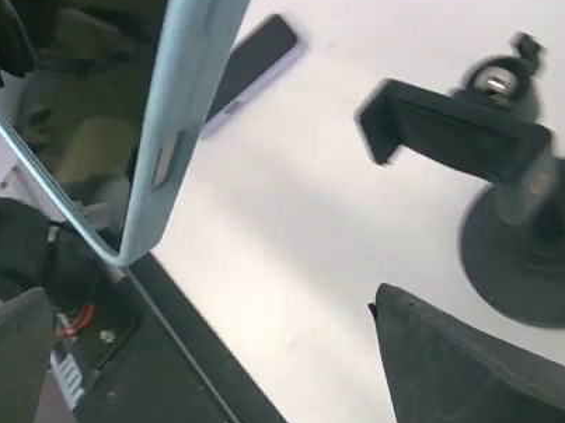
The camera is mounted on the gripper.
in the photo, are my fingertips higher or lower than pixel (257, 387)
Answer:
higher
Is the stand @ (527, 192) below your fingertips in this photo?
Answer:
no
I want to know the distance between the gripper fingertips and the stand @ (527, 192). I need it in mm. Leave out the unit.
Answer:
125
